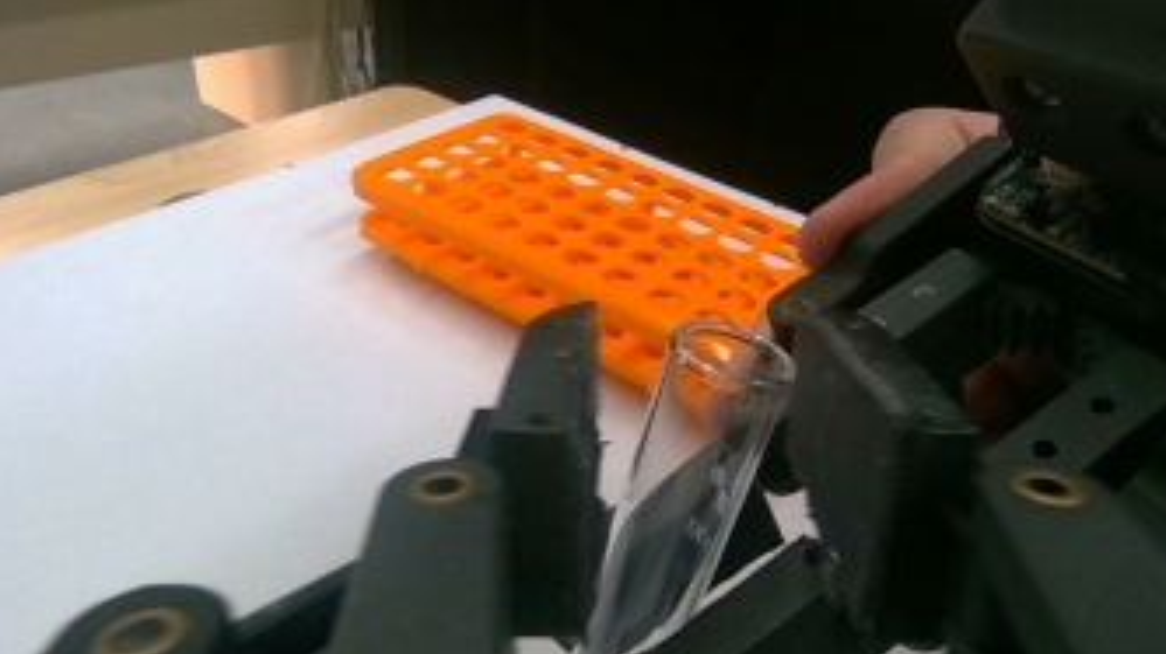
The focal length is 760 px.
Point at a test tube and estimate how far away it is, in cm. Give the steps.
Location: (709, 435)
Edges: (627, 487), (733, 524)
Size in the image = √((733 − 627)² + (524 − 487)²) = 112 px
True size ≈ 1.6 cm
Depth = focal length × true size ÷ size in the image = 760 × 1.6 ÷ 112 = 10.9 cm
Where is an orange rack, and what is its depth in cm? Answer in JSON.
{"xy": [519, 211], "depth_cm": 36.2}
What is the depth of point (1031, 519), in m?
0.065
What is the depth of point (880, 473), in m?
0.075
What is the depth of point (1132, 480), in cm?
9.6
